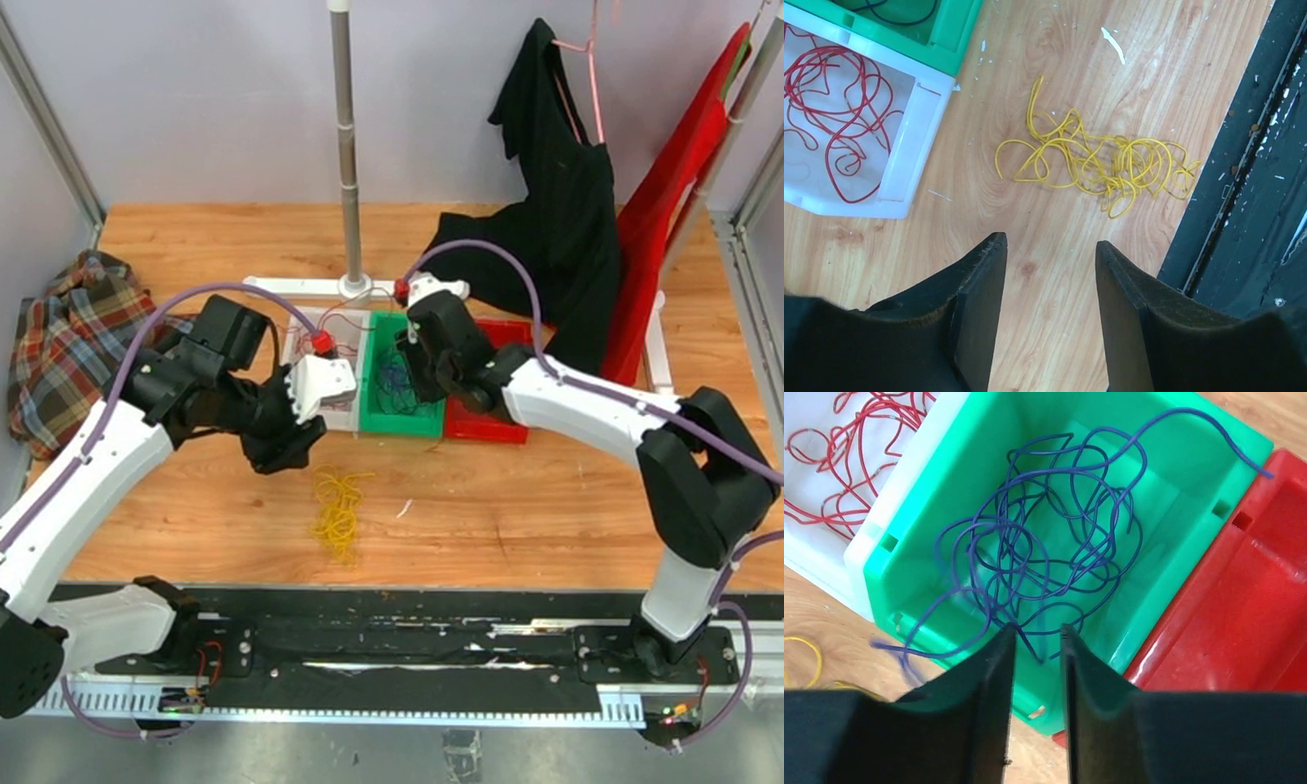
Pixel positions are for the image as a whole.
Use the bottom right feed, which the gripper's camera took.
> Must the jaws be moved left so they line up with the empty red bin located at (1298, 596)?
no
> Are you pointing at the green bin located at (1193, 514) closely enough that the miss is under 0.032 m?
no
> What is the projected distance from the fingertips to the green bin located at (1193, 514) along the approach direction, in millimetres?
48 mm
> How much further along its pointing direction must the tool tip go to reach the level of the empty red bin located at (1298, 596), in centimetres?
5.8 cm
